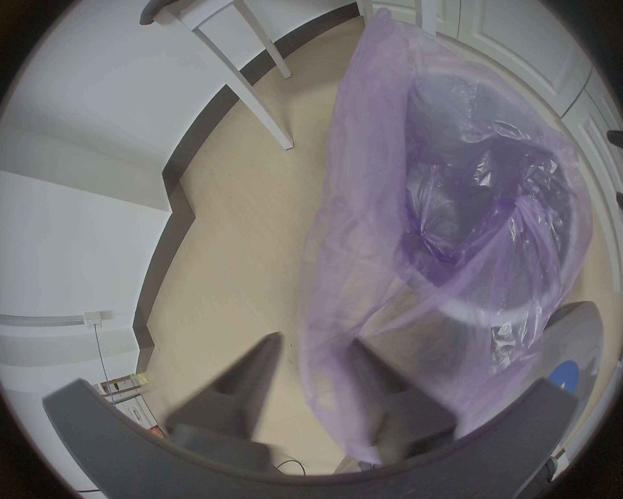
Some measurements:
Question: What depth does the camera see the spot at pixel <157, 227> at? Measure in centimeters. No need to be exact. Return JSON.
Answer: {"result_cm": 44}

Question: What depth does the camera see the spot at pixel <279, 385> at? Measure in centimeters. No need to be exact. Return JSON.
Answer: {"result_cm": 38}

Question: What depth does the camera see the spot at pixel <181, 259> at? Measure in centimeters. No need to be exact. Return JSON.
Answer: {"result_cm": 55}

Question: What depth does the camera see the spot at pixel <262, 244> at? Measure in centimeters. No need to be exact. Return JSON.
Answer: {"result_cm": 42}

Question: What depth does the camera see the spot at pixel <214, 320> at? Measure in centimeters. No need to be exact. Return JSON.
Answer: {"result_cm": 47}

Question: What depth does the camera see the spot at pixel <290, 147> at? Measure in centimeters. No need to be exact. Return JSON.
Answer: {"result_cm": 41}

